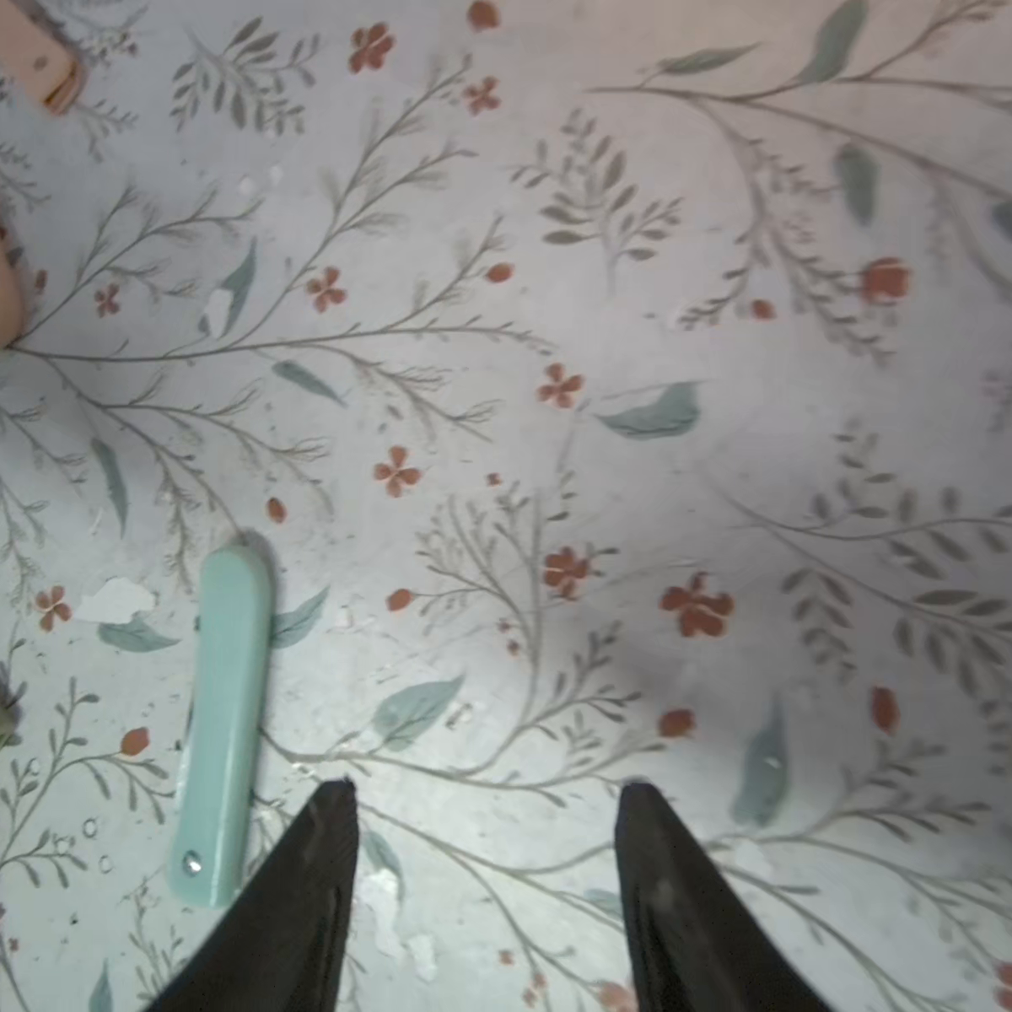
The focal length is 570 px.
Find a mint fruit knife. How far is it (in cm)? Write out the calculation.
Pixel: (236, 584)
Edges: (190, 722), (257, 730)
Size in pixels = √((257 - 190)² + (730 - 722)²) = 67 px
Real size ≈ 2.1 cm
Distance = focal length × real size / size in pixels = 570 × 2.1 / 67 = 17.9 cm
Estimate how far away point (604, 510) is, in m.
0.162
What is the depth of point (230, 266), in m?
0.198
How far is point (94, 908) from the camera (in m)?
0.187
